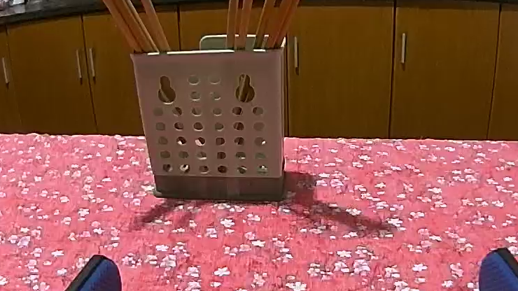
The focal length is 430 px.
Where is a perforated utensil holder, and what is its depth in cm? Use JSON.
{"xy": [210, 108], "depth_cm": 37.5}
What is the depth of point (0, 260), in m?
0.296
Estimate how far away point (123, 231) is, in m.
0.354
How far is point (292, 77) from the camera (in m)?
1.557
